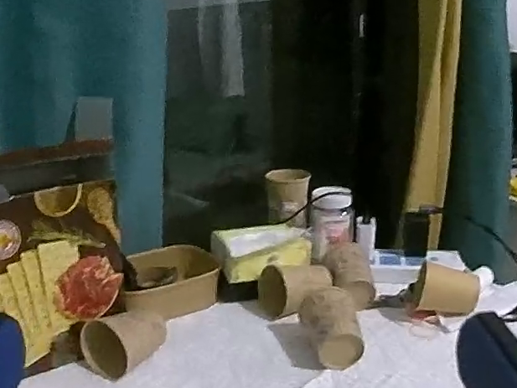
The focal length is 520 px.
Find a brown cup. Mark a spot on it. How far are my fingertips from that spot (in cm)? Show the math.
Where the fingertips would meet: at (237, 300), depth ≈ 13.1 cm
Brown cup: at (330, 323), depth ≈ 56.1 cm
Forward = object depth − fingertip depth = 56.1 − 13.1 = 43.0 cm
Right of the fingertips ≈ 10.5 cm
Down from the fingertips ≈ 14.3 cm
Distance = √(forward² + right² + down²) = √(43.0² + 10.5² + 14.3²) = 46.5 cm
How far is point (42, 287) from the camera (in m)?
0.529
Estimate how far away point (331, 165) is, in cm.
140.8
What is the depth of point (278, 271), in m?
0.680
